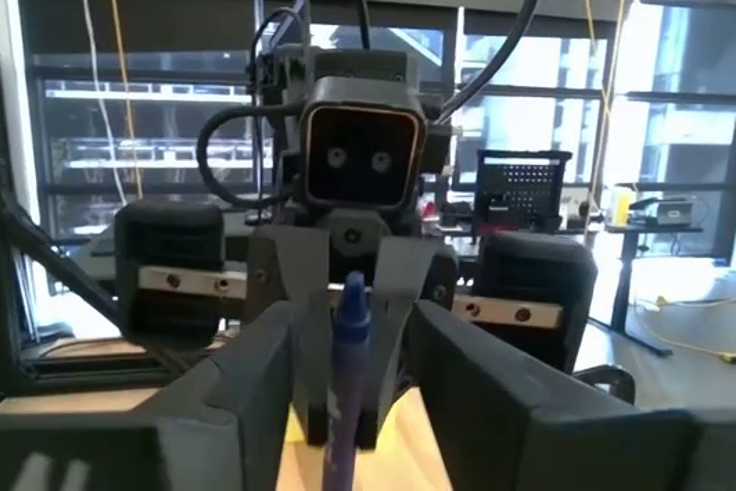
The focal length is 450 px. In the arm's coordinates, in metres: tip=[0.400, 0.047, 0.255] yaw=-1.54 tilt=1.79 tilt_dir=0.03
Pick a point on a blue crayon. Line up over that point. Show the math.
Blue crayon: at (355, 287)
Spot straight below the gripper: (359, 318)
Gap right in the image ~ -0.001 m
Gap up in the image ~ 0.004 m
Image right, in the arm's axes = (cos(yaw), sin(yaw)) = (cos(-1.54), sin(-1.54)) = (0.031, -1.000)
Image up, in the arm's axes = (-sin(yaw), cos(yaw)) = (1.000, 0.031)
Move = gap right * image right + gap up * image up = -0.001 * (0.031, -1.000) + 0.004 * (1.000, 0.031) = (0.004, 0.001) m
New position = tip + move = (0.400, 0.047) + (0.004, 0.001) = (0.404, 0.048) m
Distance to move = sqrt(0.004**2 + 0.001**2) = 0.004 m
Lined up before the move (within 0.02 m)? 0.004 < 0.02, so yes
